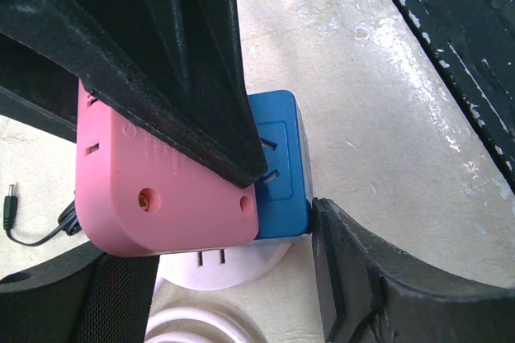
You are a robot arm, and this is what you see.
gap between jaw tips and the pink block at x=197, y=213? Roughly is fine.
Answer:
around 54 millimeters
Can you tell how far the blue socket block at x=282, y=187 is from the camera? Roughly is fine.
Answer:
around 132 millimeters
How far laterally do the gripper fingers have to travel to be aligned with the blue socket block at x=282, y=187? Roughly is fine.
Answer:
15 millimeters right
